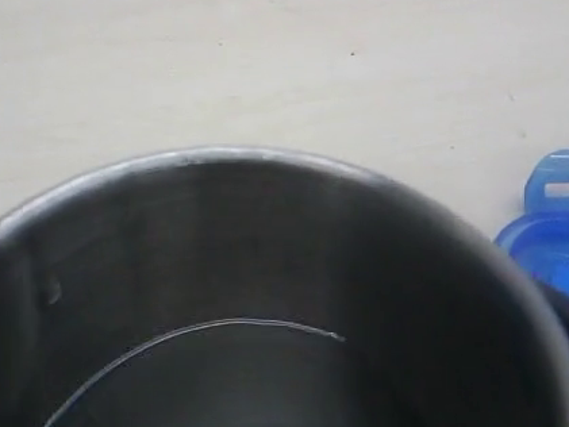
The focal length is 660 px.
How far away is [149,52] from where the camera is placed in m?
0.35

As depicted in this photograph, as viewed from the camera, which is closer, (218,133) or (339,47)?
(218,133)

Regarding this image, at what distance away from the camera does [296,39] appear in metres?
0.36

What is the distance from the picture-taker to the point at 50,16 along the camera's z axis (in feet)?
1.22

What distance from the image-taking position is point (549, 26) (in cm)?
37.3

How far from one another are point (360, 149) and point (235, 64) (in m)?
0.09

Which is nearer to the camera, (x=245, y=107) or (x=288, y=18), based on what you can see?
(x=245, y=107)

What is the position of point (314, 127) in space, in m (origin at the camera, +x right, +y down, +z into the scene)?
(0.014, -0.040, 0.311)

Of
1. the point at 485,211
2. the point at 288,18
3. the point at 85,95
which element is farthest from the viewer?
the point at 288,18

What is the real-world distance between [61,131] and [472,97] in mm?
198

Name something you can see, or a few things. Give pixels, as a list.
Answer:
- steel cup [227, 319]

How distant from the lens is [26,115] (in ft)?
1.02

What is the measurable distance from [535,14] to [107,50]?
24.0cm

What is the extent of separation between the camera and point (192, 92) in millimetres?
327

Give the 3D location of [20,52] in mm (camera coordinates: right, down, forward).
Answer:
(-142, -87, 347)

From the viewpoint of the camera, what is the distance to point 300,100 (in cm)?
32.5

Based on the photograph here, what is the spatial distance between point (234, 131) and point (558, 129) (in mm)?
148

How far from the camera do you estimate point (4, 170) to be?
0.29m
